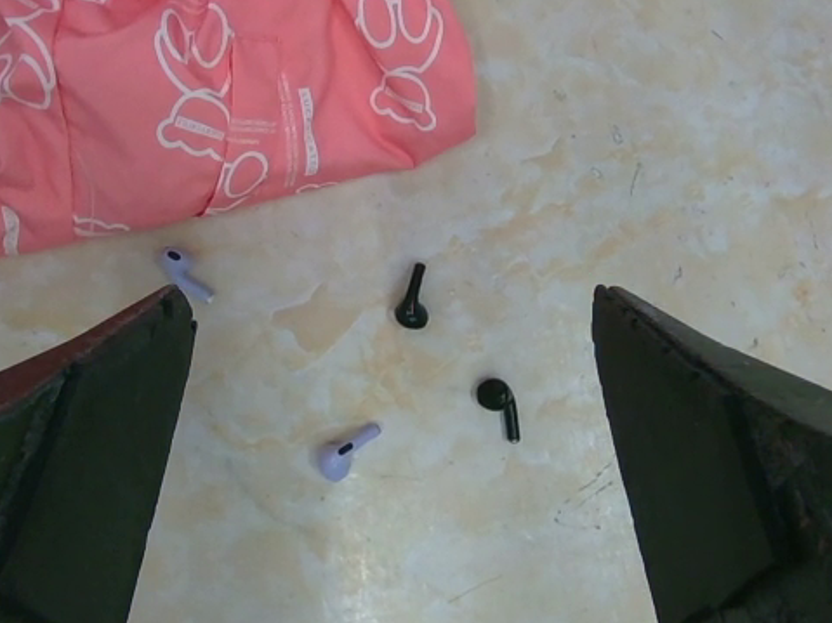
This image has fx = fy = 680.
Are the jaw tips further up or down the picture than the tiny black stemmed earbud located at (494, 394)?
up
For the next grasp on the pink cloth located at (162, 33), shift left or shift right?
left
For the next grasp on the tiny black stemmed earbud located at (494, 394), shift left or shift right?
right
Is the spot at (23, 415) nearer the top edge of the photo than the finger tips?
no
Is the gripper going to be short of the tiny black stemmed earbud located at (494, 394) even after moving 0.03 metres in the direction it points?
yes
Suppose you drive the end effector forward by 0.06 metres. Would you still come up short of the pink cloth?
yes
